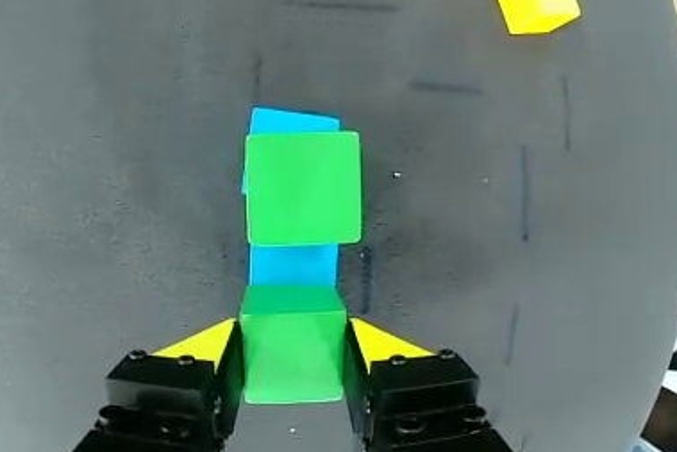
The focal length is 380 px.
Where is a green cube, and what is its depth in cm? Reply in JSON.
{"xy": [304, 177], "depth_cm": 9.6}
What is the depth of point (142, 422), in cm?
6.2
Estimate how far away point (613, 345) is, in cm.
17.0
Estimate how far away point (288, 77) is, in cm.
15.4
